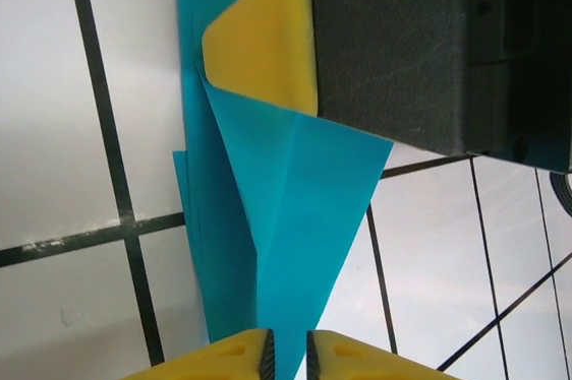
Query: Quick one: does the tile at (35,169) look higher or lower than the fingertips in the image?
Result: higher
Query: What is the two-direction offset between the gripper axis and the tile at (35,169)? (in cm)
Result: left by 6.1; up by 3.7
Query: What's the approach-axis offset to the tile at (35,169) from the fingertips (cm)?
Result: 2.0
